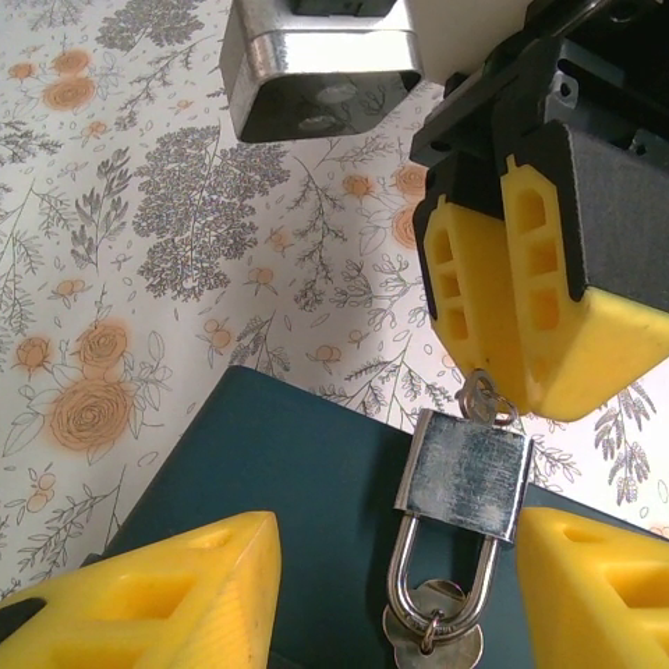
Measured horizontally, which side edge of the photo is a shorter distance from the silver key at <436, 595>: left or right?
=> Right
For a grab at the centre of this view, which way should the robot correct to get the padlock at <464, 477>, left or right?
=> Right
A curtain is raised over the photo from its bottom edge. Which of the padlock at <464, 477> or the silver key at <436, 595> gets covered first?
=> The silver key
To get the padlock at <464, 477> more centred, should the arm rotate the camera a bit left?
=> No
